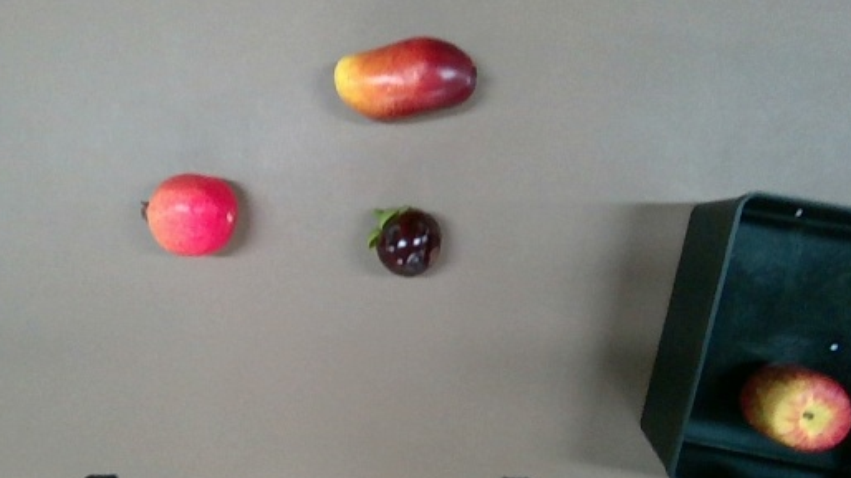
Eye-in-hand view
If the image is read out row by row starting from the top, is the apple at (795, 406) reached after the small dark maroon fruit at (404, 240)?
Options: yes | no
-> yes
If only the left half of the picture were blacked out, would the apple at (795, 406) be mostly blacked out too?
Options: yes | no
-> no
